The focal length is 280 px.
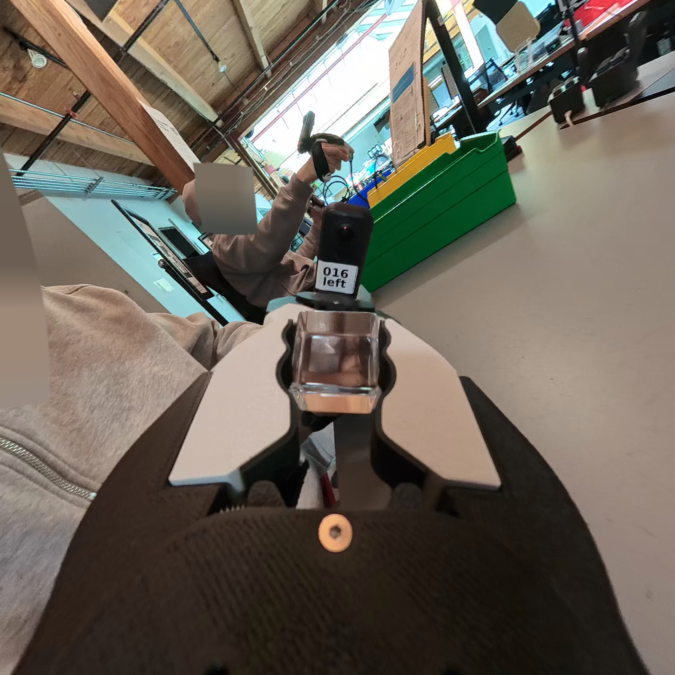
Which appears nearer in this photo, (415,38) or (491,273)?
(491,273)

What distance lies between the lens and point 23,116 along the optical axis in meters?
2.715

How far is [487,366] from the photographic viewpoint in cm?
22.6

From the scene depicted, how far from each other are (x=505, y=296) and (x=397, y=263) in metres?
0.236

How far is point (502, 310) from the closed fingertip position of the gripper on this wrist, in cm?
19.5

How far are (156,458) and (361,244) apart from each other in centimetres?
22.7

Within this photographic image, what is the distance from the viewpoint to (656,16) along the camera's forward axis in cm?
129.3

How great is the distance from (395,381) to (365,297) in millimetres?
444

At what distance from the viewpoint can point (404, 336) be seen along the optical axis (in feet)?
0.376

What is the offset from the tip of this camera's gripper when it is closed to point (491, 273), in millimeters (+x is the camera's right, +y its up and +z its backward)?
(177, 66, -178)

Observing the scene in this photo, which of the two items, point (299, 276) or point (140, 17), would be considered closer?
point (299, 276)

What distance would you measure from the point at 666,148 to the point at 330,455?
1.583ft

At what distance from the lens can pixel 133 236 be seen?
13.712ft

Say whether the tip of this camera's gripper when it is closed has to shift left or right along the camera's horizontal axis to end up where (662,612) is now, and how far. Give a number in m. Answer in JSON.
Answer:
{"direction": "right", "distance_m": 0.111}

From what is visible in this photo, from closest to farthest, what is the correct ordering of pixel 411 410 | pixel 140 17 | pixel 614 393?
pixel 411 410, pixel 614 393, pixel 140 17

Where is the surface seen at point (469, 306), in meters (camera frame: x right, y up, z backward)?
(0.141, 0.034, -0.303)

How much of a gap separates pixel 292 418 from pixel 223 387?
26mm

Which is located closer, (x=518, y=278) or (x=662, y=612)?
(x=662, y=612)

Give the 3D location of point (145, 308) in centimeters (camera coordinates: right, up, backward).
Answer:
(-259.0, 39.2, -382.5)

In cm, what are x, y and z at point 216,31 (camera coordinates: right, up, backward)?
(-161.7, 408.0, -377.1)

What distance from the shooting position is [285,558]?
47mm

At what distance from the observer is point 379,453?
7.6 cm

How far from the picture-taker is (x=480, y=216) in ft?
1.421

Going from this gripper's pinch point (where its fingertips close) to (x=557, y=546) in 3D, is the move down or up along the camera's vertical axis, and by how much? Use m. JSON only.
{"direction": "down", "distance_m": 0.046}

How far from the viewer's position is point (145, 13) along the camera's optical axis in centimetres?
294.4

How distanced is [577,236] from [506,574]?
0.338 metres

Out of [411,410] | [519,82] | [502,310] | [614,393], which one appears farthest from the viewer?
[519,82]
